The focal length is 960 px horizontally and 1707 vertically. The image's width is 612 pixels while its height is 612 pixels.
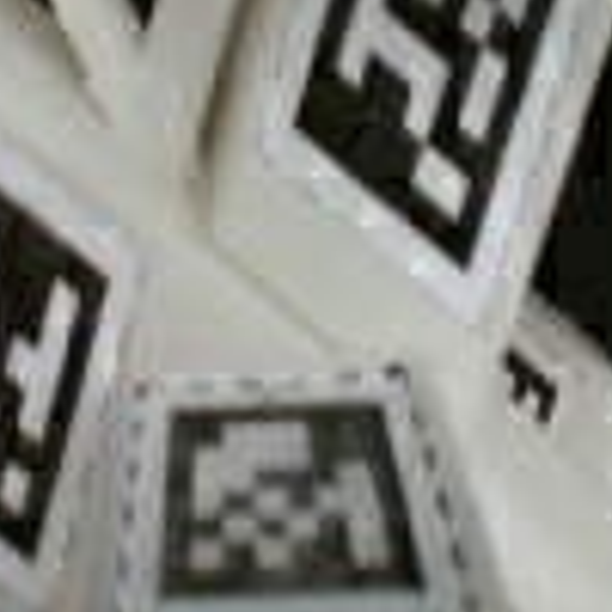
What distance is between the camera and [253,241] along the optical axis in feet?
0.335

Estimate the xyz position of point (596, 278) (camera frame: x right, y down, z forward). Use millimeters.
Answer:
(61, -3, 210)

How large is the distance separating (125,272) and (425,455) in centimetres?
3.7

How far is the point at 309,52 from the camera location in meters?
0.099

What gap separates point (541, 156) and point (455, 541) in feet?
0.120

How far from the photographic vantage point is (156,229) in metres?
0.102

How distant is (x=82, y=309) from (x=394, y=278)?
0.033m

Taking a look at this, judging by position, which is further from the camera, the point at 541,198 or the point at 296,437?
the point at 541,198

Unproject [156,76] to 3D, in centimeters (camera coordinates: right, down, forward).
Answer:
(-1.7, -1.4, 10.6)

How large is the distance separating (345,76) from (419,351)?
0.061ft

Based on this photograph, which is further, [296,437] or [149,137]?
[149,137]

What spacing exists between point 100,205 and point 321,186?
0.023 m

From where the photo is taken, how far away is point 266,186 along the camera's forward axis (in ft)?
0.332

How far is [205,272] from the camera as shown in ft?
0.335

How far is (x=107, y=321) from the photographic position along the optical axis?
0.102m

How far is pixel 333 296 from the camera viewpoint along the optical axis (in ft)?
0.340

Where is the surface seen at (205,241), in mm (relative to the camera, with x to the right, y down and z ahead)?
(-11, -4, 102)

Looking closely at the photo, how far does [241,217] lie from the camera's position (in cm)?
10.1

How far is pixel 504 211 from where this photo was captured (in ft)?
0.339
